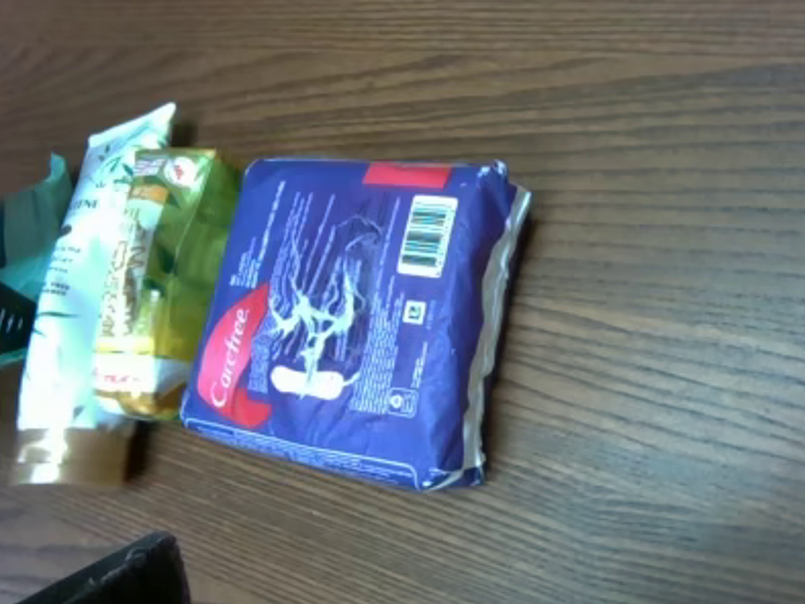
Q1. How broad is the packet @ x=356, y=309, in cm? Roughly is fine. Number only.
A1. 12

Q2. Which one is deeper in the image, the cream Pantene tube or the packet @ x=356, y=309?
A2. cream Pantene tube

